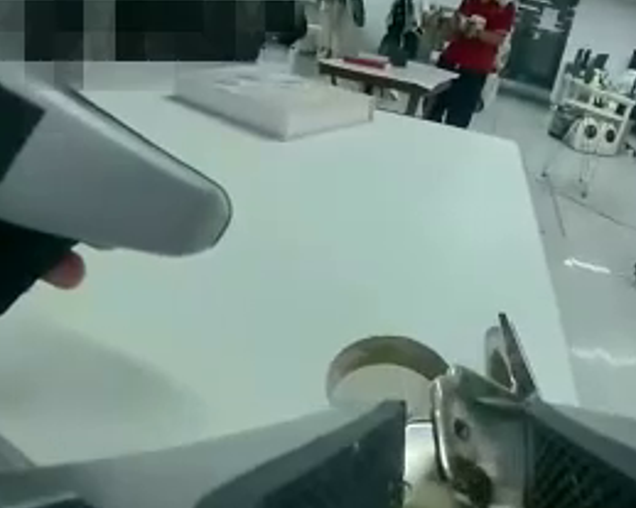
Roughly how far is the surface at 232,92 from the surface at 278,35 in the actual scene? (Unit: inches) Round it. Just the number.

57

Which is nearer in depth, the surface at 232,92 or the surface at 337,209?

surface at 337,209

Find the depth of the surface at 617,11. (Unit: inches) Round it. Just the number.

125

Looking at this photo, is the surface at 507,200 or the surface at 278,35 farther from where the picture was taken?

surface at 278,35

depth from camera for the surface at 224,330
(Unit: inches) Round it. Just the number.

8

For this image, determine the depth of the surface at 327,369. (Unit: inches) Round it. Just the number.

7

